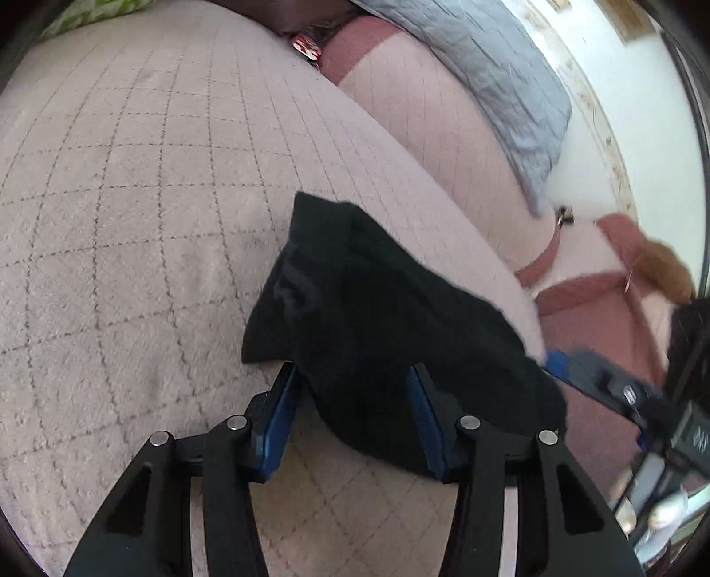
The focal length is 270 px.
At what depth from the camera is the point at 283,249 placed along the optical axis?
13.4 cm

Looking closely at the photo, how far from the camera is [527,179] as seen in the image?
468 millimetres

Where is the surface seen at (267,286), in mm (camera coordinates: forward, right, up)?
(123, -40, 5)

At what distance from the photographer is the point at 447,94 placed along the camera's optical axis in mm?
395

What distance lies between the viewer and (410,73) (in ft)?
1.23

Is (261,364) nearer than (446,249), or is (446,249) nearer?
(261,364)

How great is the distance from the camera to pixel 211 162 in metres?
0.13

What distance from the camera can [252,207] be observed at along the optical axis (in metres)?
0.14

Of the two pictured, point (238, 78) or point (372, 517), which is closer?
point (372, 517)

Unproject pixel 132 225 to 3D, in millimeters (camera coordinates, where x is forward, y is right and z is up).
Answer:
(84, -93, 30)

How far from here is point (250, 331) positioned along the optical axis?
108 mm

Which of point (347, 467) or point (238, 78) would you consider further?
point (238, 78)

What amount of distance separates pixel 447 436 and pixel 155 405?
0.09 metres

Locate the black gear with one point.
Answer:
(696, 437)

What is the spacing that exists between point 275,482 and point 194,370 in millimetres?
54

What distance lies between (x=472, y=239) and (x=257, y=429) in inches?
17.51

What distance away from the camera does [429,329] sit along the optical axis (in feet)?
0.61

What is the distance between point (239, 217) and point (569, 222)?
1.05 m
